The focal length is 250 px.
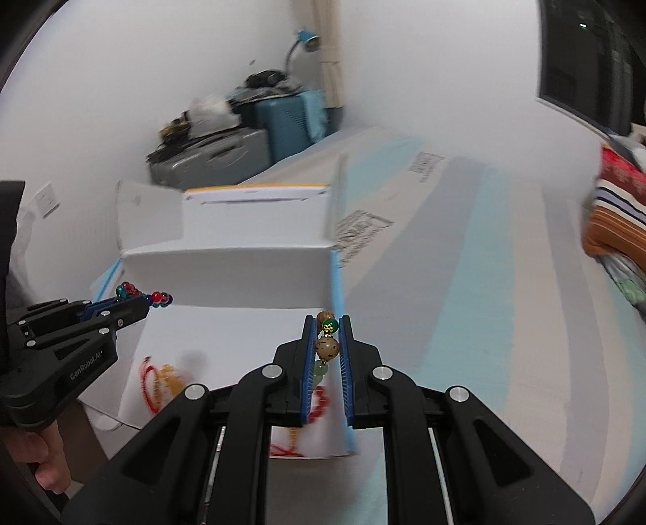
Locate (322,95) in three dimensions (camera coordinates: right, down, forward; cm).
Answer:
(-3.6, -81.7, 101.4)

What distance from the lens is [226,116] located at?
0.746m

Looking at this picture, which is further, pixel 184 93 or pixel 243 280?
pixel 184 93

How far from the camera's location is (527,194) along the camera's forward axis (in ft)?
2.430

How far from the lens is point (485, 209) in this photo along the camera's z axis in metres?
0.661

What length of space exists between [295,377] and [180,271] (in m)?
0.325

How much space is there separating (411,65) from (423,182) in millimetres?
646

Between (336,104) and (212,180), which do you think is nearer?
(212,180)

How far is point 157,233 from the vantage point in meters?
0.399

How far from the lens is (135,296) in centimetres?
14.9

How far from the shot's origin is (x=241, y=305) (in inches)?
14.74

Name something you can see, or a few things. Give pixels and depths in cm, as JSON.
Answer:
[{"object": "striped mattress", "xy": [464, 283], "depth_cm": 43.1}]

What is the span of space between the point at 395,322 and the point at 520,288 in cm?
31.6

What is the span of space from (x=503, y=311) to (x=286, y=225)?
1.550ft

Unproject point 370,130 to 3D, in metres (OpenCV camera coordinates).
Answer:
(0.201, -0.654, 1.088)

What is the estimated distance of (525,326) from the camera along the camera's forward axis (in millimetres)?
343

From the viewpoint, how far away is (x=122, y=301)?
0.446 ft

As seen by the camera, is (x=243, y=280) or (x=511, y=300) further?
(x=511, y=300)
